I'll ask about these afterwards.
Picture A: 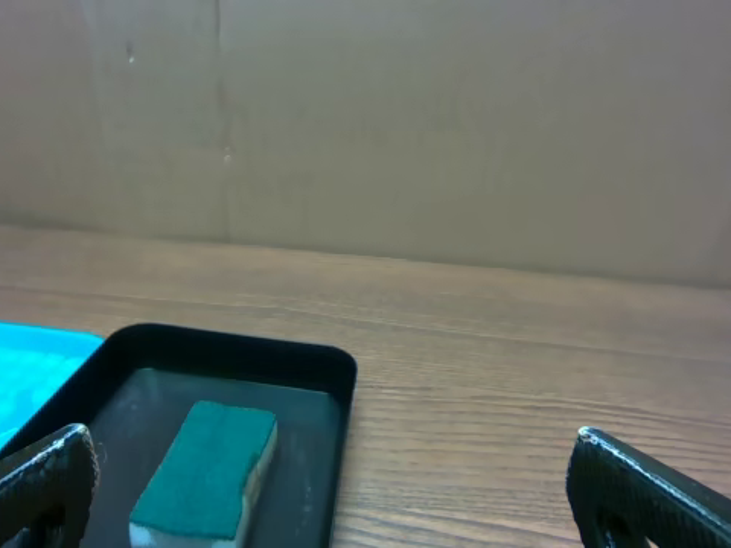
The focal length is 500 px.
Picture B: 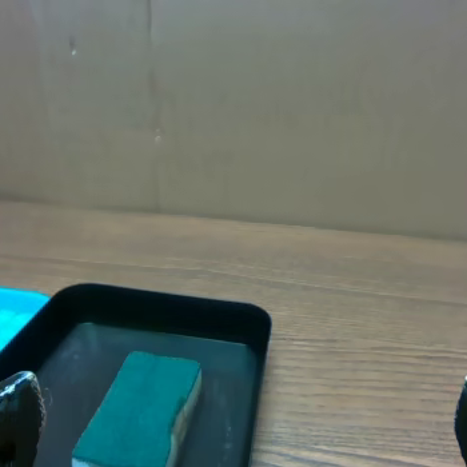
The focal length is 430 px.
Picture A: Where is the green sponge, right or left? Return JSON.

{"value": "left"}

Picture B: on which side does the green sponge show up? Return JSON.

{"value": "left"}

